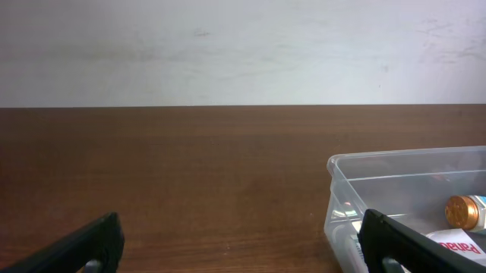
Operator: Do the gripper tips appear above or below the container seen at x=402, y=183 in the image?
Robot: below
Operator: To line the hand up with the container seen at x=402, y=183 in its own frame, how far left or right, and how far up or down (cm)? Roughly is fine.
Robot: right by 19 / down by 11
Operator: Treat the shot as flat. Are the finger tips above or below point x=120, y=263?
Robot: above
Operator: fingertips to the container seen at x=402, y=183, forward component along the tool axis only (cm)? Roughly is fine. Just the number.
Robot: 17
